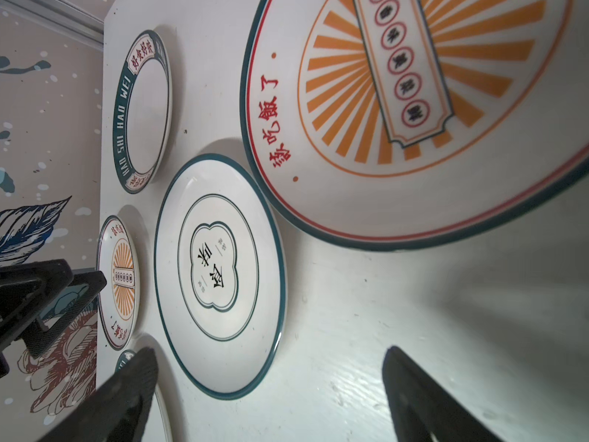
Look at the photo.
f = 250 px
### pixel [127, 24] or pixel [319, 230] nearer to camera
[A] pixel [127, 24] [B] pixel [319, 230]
[B] pixel [319, 230]

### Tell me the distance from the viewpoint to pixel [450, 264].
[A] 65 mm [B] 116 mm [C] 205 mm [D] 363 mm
[B] 116 mm

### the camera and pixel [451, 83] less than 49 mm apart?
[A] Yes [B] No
[B] No

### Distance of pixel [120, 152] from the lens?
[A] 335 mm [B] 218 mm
[A] 335 mm

